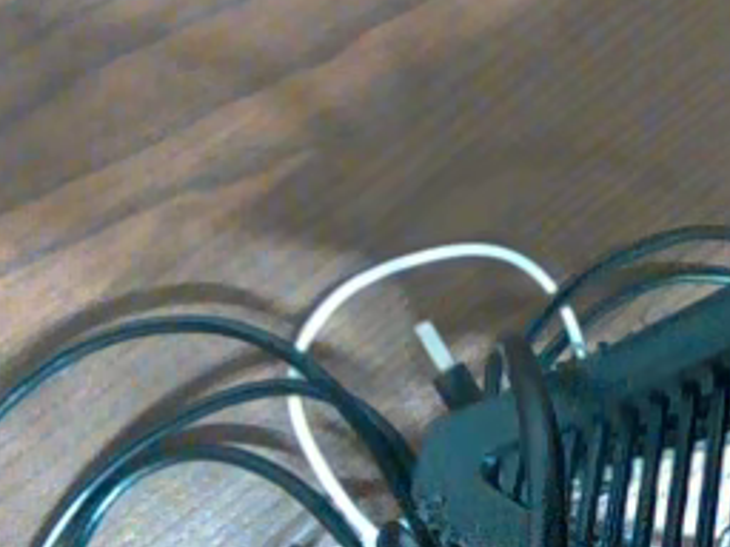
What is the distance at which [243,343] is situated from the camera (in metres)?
0.259

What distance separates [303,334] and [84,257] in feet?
0.197

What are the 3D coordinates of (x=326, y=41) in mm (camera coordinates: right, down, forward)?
(-9, -66, 272)

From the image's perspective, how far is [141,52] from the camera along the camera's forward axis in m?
0.270

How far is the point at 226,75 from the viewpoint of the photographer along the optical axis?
27.0cm

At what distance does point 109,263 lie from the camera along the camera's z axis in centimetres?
26.1

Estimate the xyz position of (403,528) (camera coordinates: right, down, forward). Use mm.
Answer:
(11, 68, 246)

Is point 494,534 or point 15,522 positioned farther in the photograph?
point 15,522

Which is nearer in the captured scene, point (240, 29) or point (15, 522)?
point (15, 522)

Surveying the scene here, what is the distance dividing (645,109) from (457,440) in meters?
0.160

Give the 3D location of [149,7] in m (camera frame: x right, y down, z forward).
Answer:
(-0.057, -0.073, 0.272)

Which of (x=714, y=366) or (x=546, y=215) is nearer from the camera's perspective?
(x=714, y=366)

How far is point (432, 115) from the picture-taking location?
271 mm

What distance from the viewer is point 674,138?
0.273m

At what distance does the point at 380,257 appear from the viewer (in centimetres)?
26.4

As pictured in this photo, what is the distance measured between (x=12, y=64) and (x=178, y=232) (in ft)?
0.201

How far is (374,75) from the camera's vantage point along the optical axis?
0.891 feet

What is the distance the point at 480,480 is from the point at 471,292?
0.402 ft

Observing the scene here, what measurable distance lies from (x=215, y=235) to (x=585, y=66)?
11.8 centimetres

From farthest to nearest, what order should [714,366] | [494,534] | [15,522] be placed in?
[15,522] > [494,534] > [714,366]

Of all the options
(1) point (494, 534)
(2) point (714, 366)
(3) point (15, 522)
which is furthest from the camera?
(3) point (15, 522)

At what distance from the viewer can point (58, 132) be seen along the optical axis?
10.48 inches
